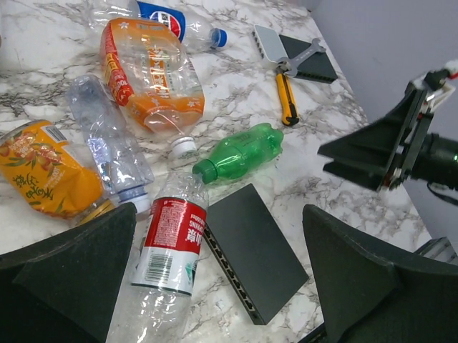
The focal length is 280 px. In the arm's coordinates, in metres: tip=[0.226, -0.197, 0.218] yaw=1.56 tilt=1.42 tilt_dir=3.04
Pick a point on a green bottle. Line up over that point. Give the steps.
Green bottle: at (240, 153)
Where the gripper would land: (141, 264)
Error right in the picture: about 0.109 m
Error up in the picture: about 0.159 m
Picture right, in the arm's axes = (cos(yaw), sin(yaw)) = (cos(1.56), sin(1.56)) = (0.011, 1.000)
Picture up, in the arm's axes = (-sin(yaw), cos(yaw)) = (-1.000, 0.011)
Move = error right * picture right + error up * picture up = 0.109 * (0.011, 1.000) + 0.159 * (-1.000, 0.011) = (-0.158, 0.111) m
New position = tip + move = (0.226, -0.197) + (-0.158, 0.111) = (0.068, -0.086) m
Length of the move = sqrt((-0.158)^2 + 0.111^2) = 0.193 m
Lined up before moving (within 0.02 m)? 0.193 >= 0.02, so no
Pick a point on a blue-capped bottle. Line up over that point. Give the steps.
Blue-capped bottle: at (195, 31)
Where the gripper would land: (141, 264)
Error right in the picture: about 0.028 m
Error up in the picture: about 0.377 m
Picture right, in the arm's axes = (cos(yaw), sin(yaw)) = (cos(1.56), sin(1.56)) = (0.011, 1.000)
Picture up, in the arm's axes = (-sin(yaw), cos(yaw)) = (-1.000, 0.011)
Move = error right * picture right + error up * picture up = 0.028 * (0.011, 1.000) + 0.377 * (-1.000, 0.011) = (-0.377, 0.032) m
New position = tip + move = (0.226, -0.197) + (-0.377, 0.032) = (-0.151, -0.165) m
Length of the move = sqrt((-0.377)^2 + 0.032^2) = 0.378 m
Lined up before moving (within 0.02 m)? 0.378 >= 0.02, so no
